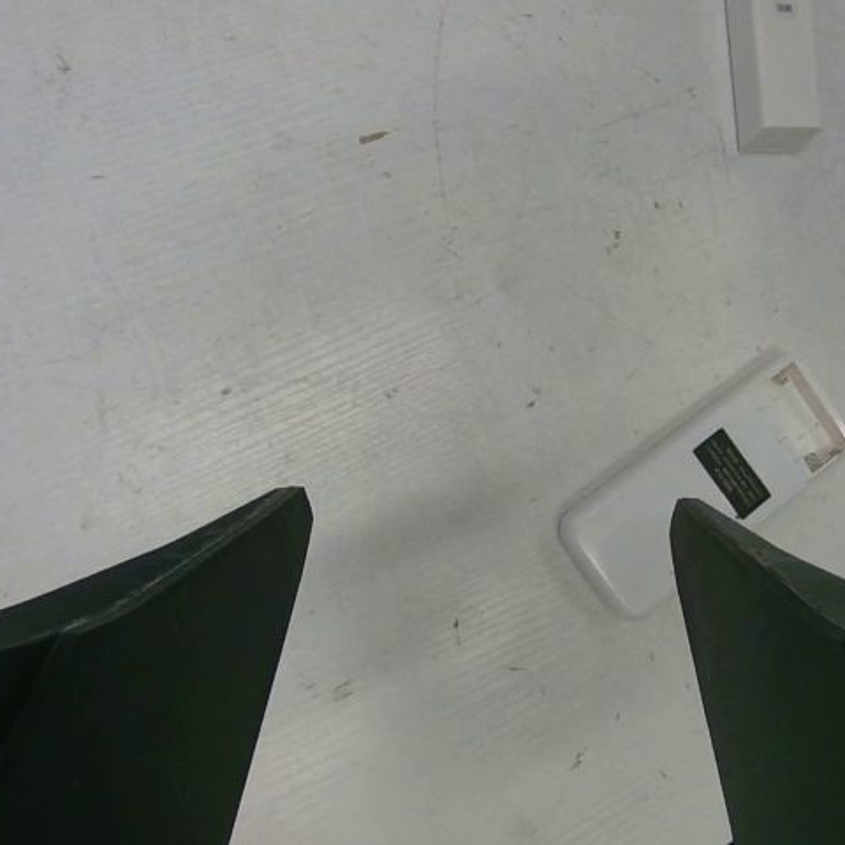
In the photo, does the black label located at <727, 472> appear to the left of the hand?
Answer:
Nope
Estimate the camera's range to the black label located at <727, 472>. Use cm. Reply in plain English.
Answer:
The black label located at <727, 472> sits about 29.0 cm away.
